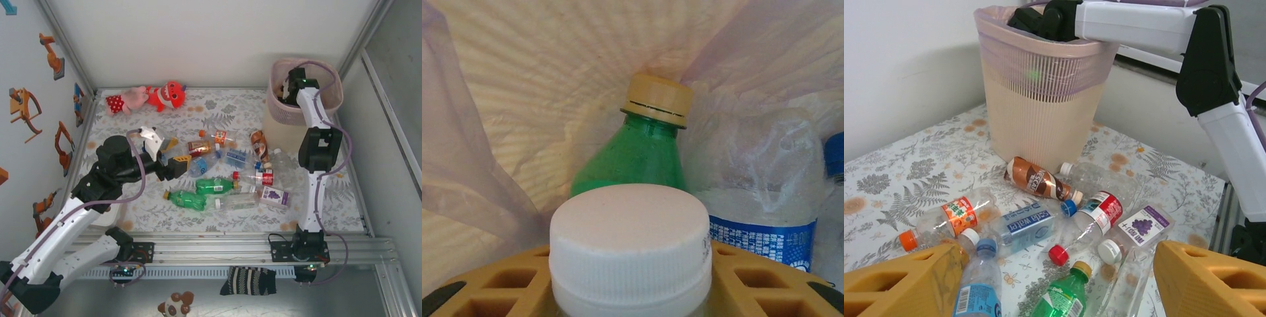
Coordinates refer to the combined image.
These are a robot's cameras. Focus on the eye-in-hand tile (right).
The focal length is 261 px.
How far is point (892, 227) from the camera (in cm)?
45.3
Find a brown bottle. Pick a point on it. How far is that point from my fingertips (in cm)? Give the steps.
Where the fingertips would meet: at (1057, 255), depth ≈ 9.3 cm
Brown bottle: at (1038, 179), depth ≈ 51.6 cm
Ahead = object depth - fingertip depth = 51.6 - 9.3 = 42.3 cm
Right of the fingertips ≈ -2.8 cm
Down from the fingertips ≈ 0.7 cm
Total distance = √(ahead² + right² + down²) = √(42.3² + (-2.8)² + 0.7²) = 42.4 cm
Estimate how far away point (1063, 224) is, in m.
0.47
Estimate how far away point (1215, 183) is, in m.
0.66
